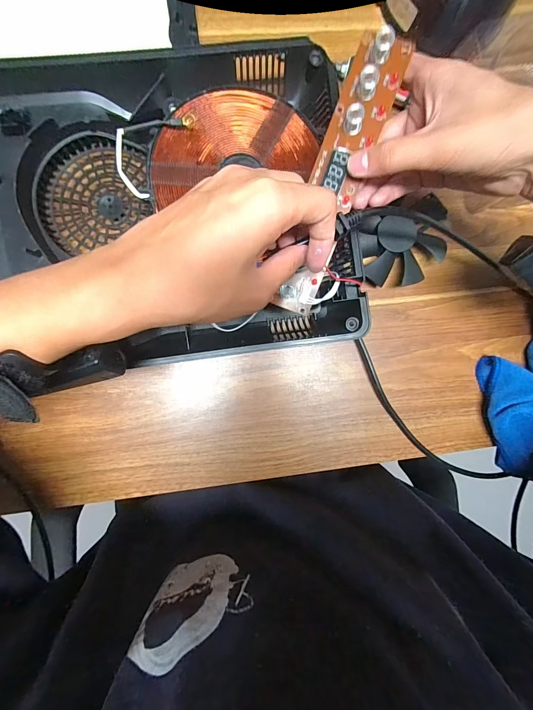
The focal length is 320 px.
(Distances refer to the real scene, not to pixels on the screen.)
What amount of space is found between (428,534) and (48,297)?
298 mm

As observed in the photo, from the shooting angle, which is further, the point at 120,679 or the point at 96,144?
the point at 96,144

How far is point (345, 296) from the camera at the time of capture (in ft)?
0.99

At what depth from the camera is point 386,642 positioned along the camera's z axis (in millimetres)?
186

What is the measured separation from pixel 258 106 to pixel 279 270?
0.588 ft

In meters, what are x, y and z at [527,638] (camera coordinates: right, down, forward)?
(0.142, 0.154, 0.171)

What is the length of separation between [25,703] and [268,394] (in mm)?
255

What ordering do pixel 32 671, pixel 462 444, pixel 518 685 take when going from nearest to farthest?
pixel 518 685, pixel 32 671, pixel 462 444

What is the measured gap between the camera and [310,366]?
1.105 feet

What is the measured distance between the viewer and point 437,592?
206 mm

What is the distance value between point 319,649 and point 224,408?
201mm

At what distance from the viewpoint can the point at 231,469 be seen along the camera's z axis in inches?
13.09

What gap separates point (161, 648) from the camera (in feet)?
0.61

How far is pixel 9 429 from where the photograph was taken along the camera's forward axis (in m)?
0.32

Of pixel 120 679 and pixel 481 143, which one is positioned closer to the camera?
pixel 120 679

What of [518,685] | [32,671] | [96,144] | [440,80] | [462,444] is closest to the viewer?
[518,685]

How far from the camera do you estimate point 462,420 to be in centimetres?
34.9

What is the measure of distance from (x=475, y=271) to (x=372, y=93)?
0.22m

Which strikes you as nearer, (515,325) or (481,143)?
(481,143)

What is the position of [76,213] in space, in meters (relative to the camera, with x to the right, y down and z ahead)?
(-0.185, -0.137, 0.307)

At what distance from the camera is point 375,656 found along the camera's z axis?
18.1 centimetres

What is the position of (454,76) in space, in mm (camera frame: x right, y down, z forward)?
(123, -182, 206)

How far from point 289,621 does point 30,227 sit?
0.36 meters
